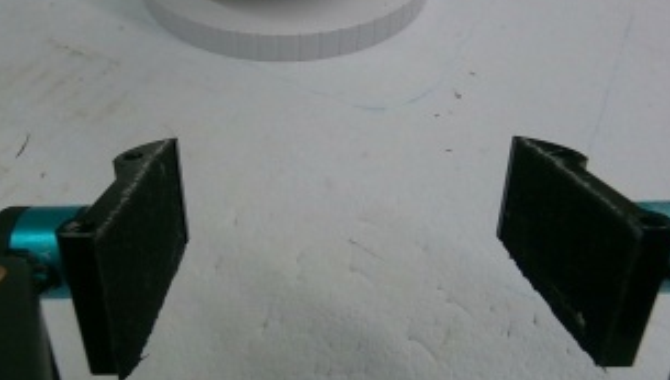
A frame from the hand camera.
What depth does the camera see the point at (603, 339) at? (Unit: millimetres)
84 mm
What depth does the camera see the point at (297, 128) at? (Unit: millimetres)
204 mm
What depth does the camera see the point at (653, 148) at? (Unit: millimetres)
206 mm
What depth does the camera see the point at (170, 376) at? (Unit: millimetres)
137 mm
